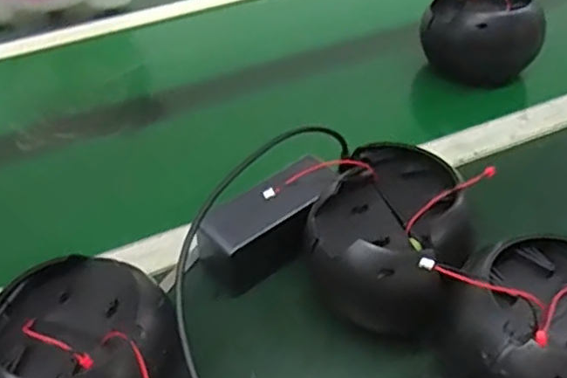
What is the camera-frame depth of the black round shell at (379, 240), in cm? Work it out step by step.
Edges: (436, 155), (340, 318)
Actual size across the line of sight ≈ 14.6 cm
Apparent size = sqrt((436 - 340)^2 + (318 - 155)^2) = 189 px
Focal length ≈ 640 px
Distance from the camera = focal length * actual size / apparent size = 640 * 14.6 / 189 = 49.4 cm
